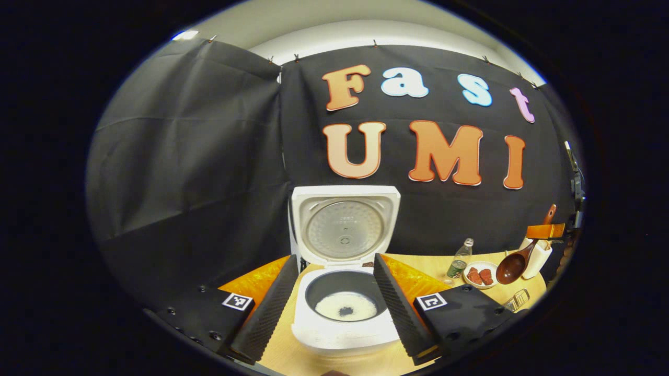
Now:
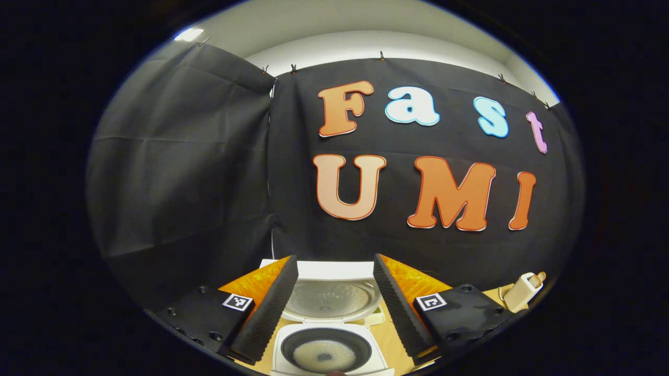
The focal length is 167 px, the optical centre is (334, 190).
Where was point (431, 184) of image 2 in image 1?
[425, 143]
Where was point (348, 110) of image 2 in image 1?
[350, 89]
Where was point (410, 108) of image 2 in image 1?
[402, 84]
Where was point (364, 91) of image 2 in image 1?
[362, 72]
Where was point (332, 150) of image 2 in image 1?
[339, 121]
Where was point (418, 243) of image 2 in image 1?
[421, 196]
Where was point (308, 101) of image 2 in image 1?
[313, 83]
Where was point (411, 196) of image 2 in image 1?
[410, 154]
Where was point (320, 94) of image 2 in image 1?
[324, 77]
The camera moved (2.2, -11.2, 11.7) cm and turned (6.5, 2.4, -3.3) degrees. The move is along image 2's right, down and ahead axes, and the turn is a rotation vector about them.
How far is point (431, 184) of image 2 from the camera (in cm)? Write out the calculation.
Match in image 1: (425, 143)
Lens distortion: too large to triangulate
Depth ~ 54.1 cm
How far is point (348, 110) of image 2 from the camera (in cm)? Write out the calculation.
Match in image 1: (350, 89)
Lens distortion: too large to triangulate
Depth ~ 68.9 cm
